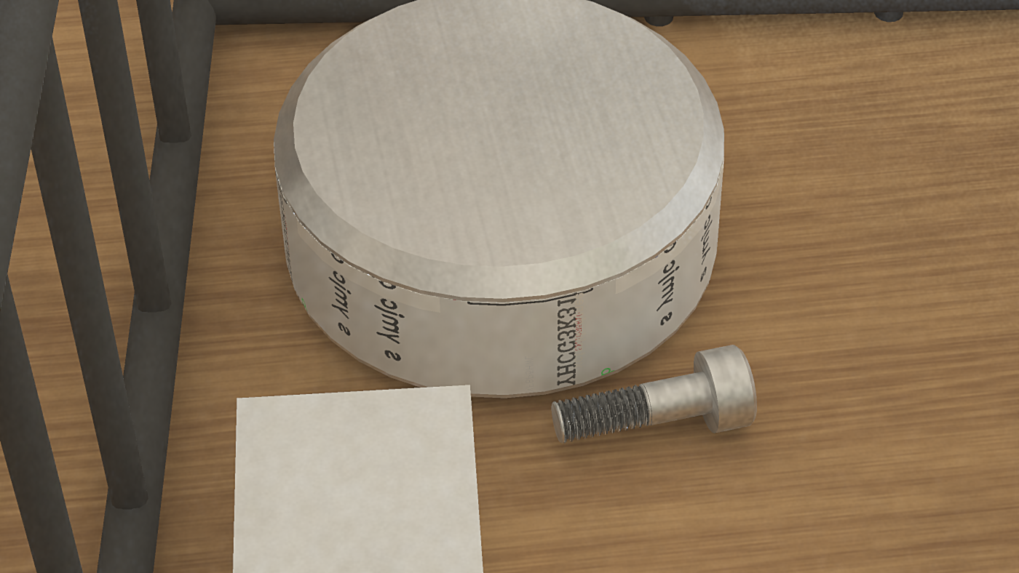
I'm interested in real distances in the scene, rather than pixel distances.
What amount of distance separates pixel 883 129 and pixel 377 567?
0.175 m

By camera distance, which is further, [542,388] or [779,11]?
[779,11]

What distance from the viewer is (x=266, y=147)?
0.471 m

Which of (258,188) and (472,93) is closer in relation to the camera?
(472,93)

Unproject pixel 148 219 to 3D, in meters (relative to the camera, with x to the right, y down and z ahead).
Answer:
(-0.065, -0.012, 0.408)

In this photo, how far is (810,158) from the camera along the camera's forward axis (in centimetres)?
46.7

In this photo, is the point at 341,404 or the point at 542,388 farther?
the point at 542,388

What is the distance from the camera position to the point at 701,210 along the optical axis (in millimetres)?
413

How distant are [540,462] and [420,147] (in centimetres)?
6.2

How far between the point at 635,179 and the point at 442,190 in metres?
0.035

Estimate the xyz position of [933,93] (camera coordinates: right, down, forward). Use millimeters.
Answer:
(90, -41, 480)

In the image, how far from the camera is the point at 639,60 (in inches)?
17.14

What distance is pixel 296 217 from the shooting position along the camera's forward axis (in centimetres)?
41.4

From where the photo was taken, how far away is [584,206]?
40.8 cm

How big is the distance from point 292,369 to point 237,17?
0.098 metres

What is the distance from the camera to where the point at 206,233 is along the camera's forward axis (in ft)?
1.489

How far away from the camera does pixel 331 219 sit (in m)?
0.408
